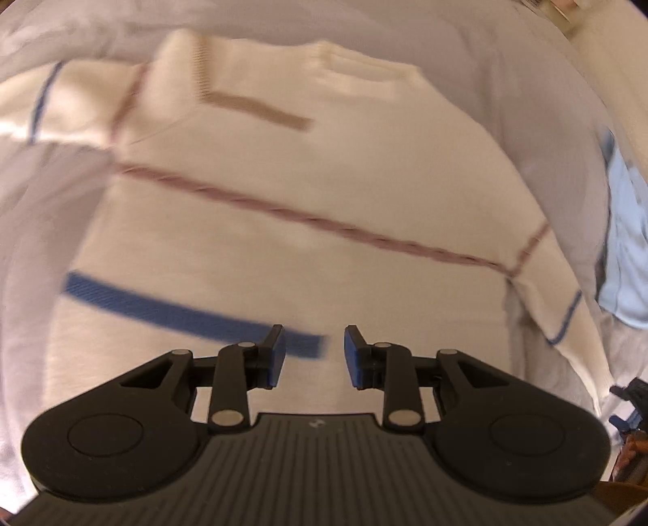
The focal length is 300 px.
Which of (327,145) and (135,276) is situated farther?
(327,145)

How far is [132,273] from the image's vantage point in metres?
0.204

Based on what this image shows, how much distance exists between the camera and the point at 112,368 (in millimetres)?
181

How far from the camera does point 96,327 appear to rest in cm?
18.4

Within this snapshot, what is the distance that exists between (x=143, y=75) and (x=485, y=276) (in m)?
0.472

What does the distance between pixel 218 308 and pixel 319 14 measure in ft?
1.474

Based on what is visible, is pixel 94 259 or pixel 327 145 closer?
pixel 94 259

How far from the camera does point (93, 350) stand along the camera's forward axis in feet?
0.588

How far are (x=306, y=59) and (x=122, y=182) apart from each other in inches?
10.74

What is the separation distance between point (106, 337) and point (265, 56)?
0.358 meters

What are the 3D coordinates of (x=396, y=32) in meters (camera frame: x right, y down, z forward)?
(0.129, -0.381, 0.383)

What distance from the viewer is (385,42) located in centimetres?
37.1

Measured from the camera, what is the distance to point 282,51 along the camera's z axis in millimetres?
325

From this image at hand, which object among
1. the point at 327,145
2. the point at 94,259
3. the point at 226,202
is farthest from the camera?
the point at 327,145

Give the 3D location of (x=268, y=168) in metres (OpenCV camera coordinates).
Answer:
(-0.047, -0.088, 0.277)

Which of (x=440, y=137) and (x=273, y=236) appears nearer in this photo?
(x=273, y=236)

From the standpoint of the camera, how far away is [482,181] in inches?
13.88

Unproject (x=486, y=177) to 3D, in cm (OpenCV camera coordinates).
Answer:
(22.9, -11.5, 35.6)

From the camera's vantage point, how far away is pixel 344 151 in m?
0.310

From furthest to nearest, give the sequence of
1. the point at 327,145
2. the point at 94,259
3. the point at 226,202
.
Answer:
1. the point at 327,145
2. the point at 226,202
3. the point at 94,259

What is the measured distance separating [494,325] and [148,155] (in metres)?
0.400

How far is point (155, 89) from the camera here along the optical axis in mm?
270

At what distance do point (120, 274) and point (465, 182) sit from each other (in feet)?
1.273
